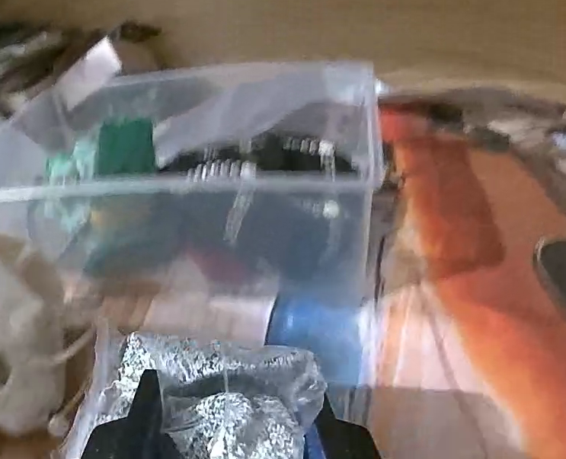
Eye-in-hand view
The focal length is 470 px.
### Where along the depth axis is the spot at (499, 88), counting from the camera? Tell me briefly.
37.7 cm.

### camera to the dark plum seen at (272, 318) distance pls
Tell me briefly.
I can't tell, because I don't see any dark plum.

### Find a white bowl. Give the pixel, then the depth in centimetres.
There isn't a white bowl in this view.

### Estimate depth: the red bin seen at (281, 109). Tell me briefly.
I can't spot any red bin.

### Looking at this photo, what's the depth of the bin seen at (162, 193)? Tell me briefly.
20.1 cm from the camera.

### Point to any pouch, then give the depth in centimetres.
(4, 317), 16.8 cm

